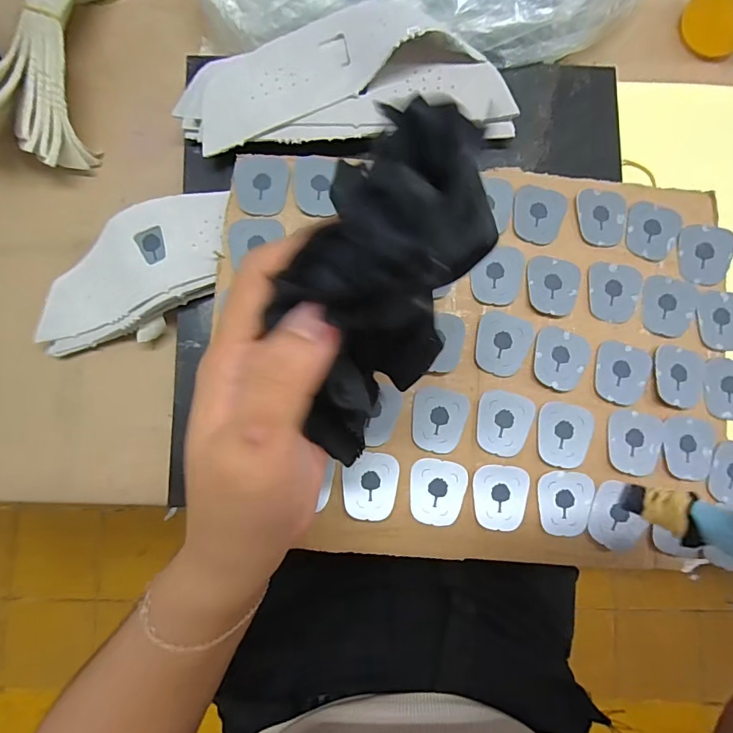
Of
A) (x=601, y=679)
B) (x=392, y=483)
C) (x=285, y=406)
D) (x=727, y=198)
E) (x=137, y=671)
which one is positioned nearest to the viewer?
(x=285, y=406)

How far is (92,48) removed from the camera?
31.6 centimetres

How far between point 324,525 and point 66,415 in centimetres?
19.7

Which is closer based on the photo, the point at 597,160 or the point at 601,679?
the point at 597,160

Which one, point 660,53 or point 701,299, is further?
point 660,53

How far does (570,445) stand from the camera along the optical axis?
0.877 feet

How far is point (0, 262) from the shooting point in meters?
0.311

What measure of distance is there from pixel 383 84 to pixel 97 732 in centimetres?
38.7

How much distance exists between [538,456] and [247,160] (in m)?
0.262

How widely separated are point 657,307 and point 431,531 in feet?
0.665

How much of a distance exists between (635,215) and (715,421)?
0.466 ft

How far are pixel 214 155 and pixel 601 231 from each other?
25.8 centimetres

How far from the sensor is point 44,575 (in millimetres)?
1072

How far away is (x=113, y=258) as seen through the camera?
27.4 cm

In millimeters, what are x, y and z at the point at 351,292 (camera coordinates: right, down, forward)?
(-4, -21, 122)

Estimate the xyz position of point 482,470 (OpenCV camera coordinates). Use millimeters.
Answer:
(71, 64, 266)

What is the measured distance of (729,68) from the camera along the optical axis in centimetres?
33.5

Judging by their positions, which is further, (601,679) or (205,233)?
(601,679)

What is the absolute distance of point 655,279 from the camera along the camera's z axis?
281 mm

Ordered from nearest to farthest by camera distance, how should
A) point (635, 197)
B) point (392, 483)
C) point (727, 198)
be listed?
point (392, 483) → point (635, 197) → point (727, 198)

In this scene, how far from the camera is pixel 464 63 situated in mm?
279

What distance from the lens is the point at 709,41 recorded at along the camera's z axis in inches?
12.67

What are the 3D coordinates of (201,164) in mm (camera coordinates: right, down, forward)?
(-112, -137, 295)
